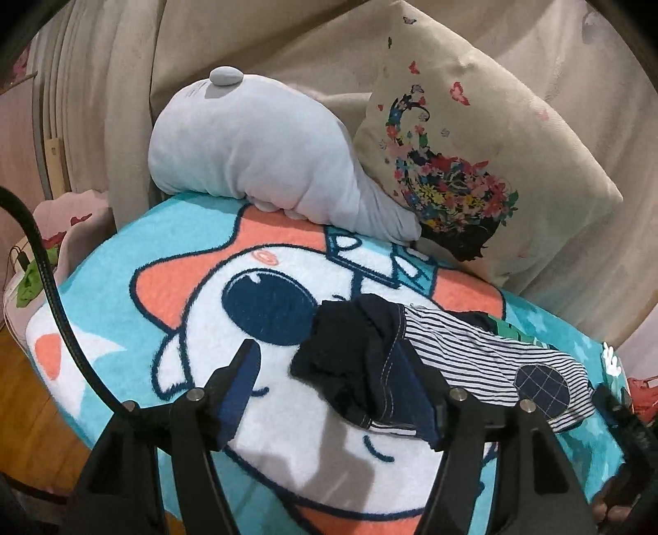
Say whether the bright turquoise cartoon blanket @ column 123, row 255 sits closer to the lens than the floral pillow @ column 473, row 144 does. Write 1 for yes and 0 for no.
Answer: 0
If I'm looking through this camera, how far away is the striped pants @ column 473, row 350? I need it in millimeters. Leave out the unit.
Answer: 231
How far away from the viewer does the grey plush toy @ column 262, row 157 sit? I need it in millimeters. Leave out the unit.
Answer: 276
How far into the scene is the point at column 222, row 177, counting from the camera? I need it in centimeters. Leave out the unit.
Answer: 30.8
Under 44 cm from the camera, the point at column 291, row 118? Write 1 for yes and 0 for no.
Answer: 1
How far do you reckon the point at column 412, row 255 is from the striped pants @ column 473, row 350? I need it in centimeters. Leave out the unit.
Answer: 16.8
